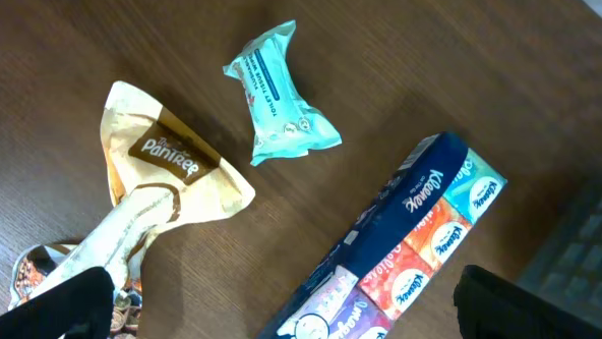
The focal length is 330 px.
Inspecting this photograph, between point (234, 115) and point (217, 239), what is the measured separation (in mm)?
121

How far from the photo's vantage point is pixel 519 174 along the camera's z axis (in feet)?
1.20

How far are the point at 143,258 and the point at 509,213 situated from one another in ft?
1.24

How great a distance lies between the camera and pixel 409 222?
0.921 ft

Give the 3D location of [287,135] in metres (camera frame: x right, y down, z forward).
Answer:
(-0.012, -0.029, 0.286)

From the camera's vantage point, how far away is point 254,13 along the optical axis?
1.111 ft

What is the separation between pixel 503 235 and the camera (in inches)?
14.00

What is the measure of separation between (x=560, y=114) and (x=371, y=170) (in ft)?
0.79

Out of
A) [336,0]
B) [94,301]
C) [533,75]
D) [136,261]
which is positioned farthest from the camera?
[533,75]

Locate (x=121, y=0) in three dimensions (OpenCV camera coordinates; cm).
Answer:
(-17.6, -16.6, 31.9)

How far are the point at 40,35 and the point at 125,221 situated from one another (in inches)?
8.10

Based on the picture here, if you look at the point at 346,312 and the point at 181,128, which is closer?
the point at 346,312

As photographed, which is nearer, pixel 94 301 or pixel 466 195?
pixel 94 301

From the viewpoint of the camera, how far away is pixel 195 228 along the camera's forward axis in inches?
12.16

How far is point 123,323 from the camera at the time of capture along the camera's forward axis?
26.6 cm

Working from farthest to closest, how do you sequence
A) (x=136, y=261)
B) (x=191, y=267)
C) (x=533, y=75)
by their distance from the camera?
(x=533, y=75), (x=191, y=267), (x=136, y=261)

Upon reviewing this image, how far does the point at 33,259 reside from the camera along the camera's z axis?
0.912 ft

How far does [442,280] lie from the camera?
34.1cm

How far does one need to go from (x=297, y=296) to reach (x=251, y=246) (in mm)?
63

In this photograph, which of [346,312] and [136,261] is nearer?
[346,312]

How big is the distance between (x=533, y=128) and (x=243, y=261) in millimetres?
351

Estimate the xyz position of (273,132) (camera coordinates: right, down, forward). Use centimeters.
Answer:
(-2.4, -3.2, 28.4)

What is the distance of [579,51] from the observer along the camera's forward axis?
0.39 meters
